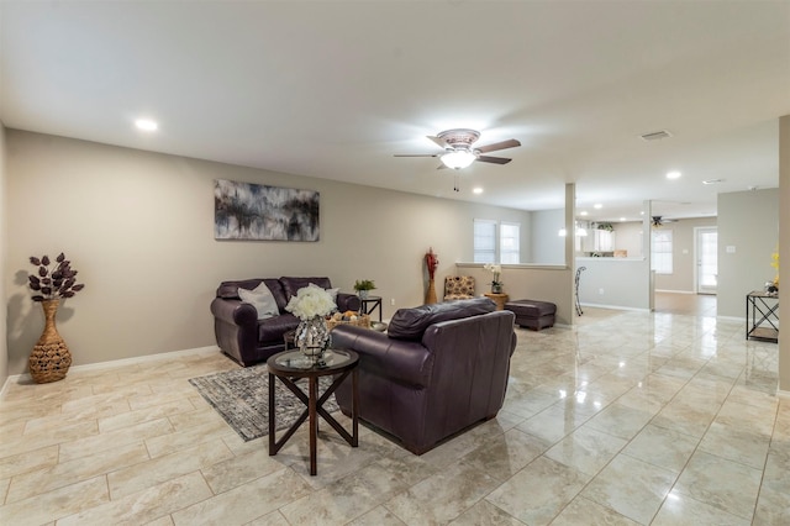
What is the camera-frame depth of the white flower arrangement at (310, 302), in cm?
235.9
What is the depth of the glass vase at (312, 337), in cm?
241.0
